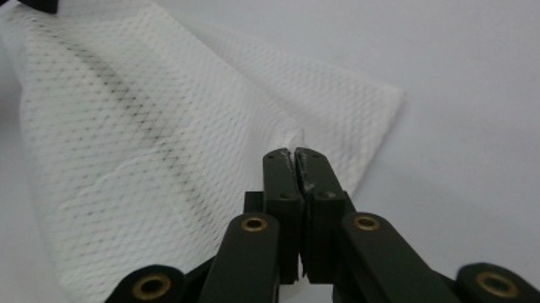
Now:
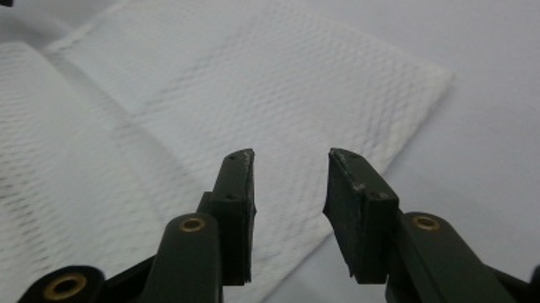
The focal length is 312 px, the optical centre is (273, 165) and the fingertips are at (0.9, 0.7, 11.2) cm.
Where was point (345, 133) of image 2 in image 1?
[324, 150]
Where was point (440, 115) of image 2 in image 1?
[399, 126]
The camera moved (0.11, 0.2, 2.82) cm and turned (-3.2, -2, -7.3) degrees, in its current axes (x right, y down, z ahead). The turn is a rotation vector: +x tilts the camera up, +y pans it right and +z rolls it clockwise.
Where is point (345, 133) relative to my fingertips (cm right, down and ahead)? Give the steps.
In image 1: (324, 150)
Lens distortion: small
With the camera's turn undone = (324, 150) rotated by (3.2, 2, 7.3) degrees = (338, 140)
Disparity in x = 338 - 345 = -7 px, too small to triangulate
Estimated depth ≈ 17.5 cm
Right of the camera = (x - centre x) × depth / focal length = (345 - 273) × 17.5 / 312 = 4.0 cm
Down from the camera = (y - centre y) × depth / focal length = (133 - 165) × 17.5 / 312 = -1.8 cm
From the fingertips = (right, down, depth) - fingertips = (4.0, -1.8, 17.5) - (0.9, 0.7, 11.2) = (3.1, -2.5, 6.3) cm
Between the fingers? no
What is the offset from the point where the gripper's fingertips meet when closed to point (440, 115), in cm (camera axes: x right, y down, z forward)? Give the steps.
In image 1: (399, 126)
Lens distortion: small
With the camera's turn undone = (399, 126) rotated by (3.2, 2, 7.3) degrees = (418, 125)
Disparity in x = 418 - 440 = -22 px
Pixels from centre = 418 - 273 = 145 px
Depth = (focal length × move right - pixels from centre × move ahead) / disparity = (312 × 0.11 - 145 × 2.82) / (-22) = (34.32 - 408.9) / (-22) = -374.58 / (-22) = 17.0 cm
Right of the camera = (x - centre x) × depth / focal length = (440 - 273) × 17.0 / 312 = 9.1 cm
Down from the camera = (y - centre y) × depth / focal length = (115 - 165) × 17.0 / 312 = -2.7 cm
From the fingertips = (right, down, depth) - fingertips = (9.1, -2.7, 17.0) - (0.9, 0.7, 11.2) = (8.2, -3.4, 5.8) cm
Between the fingers? no
